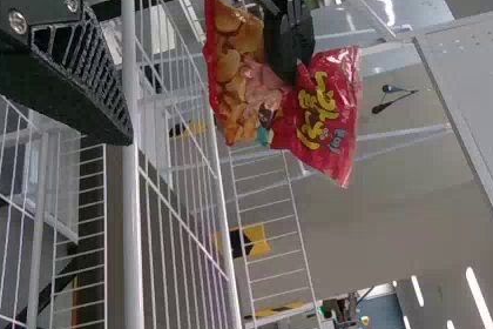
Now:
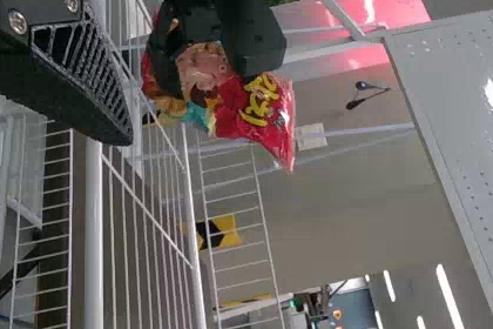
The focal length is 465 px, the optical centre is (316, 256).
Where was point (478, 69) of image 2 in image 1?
out of view
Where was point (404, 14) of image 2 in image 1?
[428, 15]
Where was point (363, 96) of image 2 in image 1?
[390, 100]
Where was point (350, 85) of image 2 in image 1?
[378, 88]
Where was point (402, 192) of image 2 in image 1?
[431, 195]
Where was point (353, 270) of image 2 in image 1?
[383, 276]
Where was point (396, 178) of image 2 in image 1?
[425, 181]
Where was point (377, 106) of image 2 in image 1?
[404, 109]
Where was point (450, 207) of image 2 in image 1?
[492, 209]
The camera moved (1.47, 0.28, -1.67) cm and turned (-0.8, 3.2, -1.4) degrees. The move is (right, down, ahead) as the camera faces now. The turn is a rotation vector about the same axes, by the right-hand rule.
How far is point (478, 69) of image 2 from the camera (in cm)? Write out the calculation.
Same point in image 1: out of view, so can't triangulate
Depth by eye ≈ 70.1 cm
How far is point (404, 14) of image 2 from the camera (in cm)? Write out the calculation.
Same point in image 1: (428, 15)
Lens distortion: small
With the camera's turn undone = (428, 15) rotated by (0.8, -3.2, 1.4) degrees = (407, 12)
Disparity in x = 407 − 404 = 3 px, too small to triangulate
Depth by eye ≈ 225.9 cm
